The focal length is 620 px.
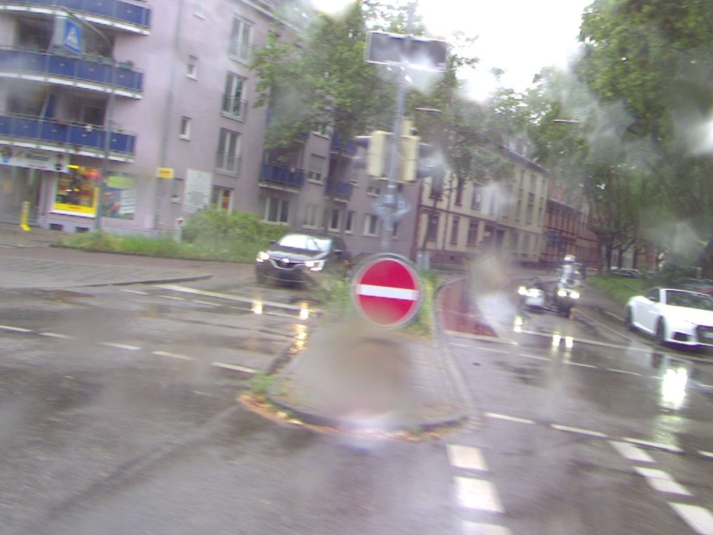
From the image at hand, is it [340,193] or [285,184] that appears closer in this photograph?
[285,184]

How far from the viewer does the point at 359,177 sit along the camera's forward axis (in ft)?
137

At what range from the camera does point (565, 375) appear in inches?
341

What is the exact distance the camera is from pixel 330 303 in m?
5.75

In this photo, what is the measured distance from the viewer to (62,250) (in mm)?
20515

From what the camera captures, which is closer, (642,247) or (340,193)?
(340,193)

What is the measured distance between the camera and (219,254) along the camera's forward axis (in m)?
22.7

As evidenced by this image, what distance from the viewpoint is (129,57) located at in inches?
1143

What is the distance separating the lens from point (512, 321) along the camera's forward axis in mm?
5426

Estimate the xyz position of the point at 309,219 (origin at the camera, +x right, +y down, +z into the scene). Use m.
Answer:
(-2.73, -2.83, 38.35)

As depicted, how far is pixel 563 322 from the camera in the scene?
646 inches

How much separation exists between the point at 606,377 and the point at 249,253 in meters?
16.8

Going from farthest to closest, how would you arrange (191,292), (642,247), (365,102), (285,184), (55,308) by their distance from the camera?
1. (642,247)
2. (285,184)
3. (365,102)
4. (191,292)
5. (55,308)

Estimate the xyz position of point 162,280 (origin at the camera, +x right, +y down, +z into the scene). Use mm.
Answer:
(-4037, 249, 13939)

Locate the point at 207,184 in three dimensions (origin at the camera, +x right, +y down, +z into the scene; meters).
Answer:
(-7.11, -3.89, 31.54)

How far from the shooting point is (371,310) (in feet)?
18.7

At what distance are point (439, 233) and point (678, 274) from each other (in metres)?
26.5

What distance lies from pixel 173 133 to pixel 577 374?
2482 cm

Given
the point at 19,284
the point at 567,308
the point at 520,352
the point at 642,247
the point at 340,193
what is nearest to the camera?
the point at 520,352

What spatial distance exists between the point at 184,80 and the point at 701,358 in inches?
983

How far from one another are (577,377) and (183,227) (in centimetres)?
1995

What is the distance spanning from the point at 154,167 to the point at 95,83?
405cm

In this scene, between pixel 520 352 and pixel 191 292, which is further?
pixel 191 292
